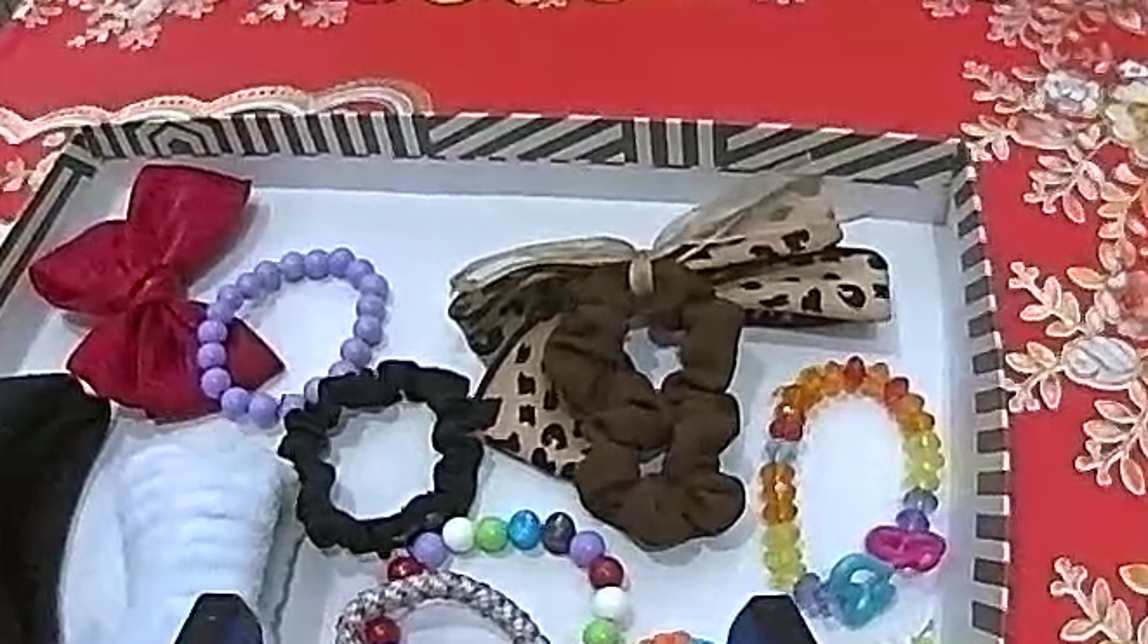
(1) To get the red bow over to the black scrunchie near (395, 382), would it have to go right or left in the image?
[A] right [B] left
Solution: [A] right
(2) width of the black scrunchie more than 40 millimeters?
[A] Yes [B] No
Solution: [A] Yes
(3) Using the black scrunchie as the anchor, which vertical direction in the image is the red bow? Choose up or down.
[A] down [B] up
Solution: [B] up
